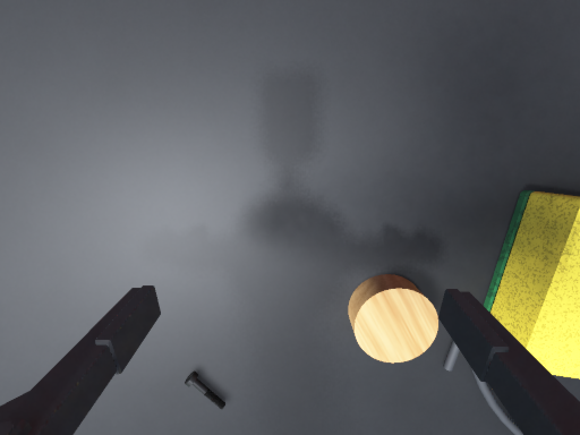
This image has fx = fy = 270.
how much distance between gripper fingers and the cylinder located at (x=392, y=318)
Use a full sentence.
Measured at the fingertips, my distance to the cylinder located at (x=392, y=318) is 0.087 metres.
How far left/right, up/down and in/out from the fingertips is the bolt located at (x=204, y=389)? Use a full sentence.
Measured from the fingertips in the gripper frame, the bolt located at (x=204, y=389) lies 0.065 metres left, 0.117 metres down and 0.046 metres forward.
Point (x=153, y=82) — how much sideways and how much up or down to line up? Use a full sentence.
For a straight-on approach to point (x=153, y=82), shift the end effector 0.084 metres left and 0.081 metres up.
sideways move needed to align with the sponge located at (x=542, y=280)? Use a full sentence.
In the left-right direction, the sponge located at (x=542, y=280) is displaced from the claw by 0.128 metres right.
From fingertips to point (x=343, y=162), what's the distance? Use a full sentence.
The straight-line distance between the gripper tips and point (x=343, y=162) is 0.093 metres.
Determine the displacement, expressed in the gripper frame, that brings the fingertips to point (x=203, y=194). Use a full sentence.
To bring the fingertips to point (x=203, y=194), the gripper must move 0.059 metres left, 0.018 metres up and 0.077 metres forward.
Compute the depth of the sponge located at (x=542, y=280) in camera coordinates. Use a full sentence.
In camera coordinates, the sponge located at (x=542, y=280) has a depth of 0.140 metres.
